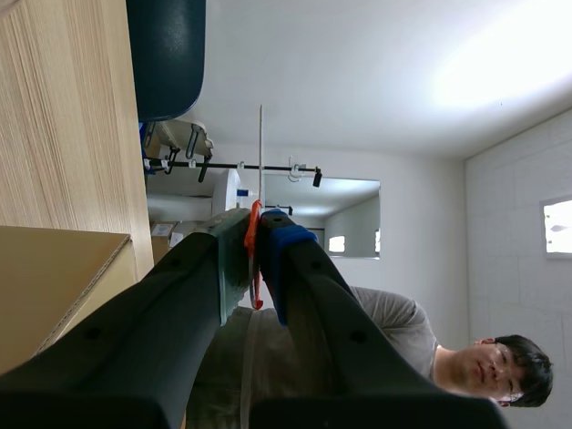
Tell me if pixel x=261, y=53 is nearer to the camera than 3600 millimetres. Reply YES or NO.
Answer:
YES
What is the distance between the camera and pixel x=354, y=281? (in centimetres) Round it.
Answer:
255 centimetres
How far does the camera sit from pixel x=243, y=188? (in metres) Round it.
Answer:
2.56 metres
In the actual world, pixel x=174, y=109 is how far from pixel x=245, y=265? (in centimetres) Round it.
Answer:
49 centimetres
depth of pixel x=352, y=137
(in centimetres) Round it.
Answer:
235 centimetres
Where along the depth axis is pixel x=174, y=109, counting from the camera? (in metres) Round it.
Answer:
0.55 metres
